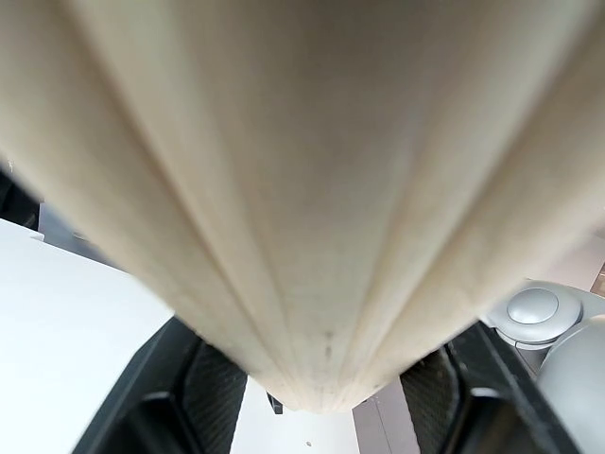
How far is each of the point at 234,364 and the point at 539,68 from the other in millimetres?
86

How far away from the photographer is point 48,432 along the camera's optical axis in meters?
0.286

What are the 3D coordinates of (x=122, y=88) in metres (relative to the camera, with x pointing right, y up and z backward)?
(-0.032, 0.027, -0.049)

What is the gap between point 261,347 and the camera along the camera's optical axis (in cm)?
6.4

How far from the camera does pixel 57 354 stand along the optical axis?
38.0 cm

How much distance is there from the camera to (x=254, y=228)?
0.163 feet

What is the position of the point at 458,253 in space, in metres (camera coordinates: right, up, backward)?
(0.028, -0.001, -0.054)

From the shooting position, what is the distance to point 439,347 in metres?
0.064

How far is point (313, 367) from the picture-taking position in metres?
0.067

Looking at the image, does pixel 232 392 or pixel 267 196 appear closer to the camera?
pixel 267 196

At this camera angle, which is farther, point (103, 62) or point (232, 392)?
point (232, 392)

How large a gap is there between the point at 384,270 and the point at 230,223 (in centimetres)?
2.9

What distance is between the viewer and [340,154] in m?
0.044

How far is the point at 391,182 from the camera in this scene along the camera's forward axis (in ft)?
0.150

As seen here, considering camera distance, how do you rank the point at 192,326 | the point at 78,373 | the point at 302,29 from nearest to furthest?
1. the point at 302,29
2. the point at 192,326
3. the point at 78,373

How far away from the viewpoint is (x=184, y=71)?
0.046 m

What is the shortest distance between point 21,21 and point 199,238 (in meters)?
0.054

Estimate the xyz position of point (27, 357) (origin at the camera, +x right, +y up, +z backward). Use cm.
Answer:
(-35.7, -14.1, -35.6)

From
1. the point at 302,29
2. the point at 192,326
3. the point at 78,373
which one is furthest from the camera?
the point at 78,373

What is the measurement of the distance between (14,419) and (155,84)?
0.417 metres

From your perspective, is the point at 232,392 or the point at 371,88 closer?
the point at 371,88

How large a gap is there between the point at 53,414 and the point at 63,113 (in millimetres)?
400

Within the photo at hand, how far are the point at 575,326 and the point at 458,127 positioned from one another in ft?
0.838
